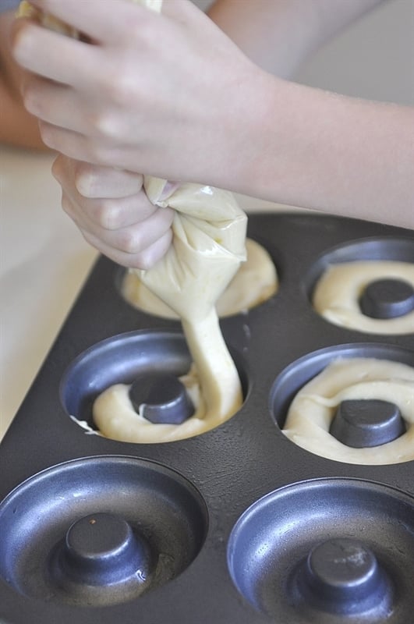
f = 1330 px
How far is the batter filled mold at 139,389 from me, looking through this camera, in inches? 24.0 in.
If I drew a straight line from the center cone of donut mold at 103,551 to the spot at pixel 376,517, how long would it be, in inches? 4.4 in.
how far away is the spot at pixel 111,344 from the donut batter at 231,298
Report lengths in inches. 2.9 in.
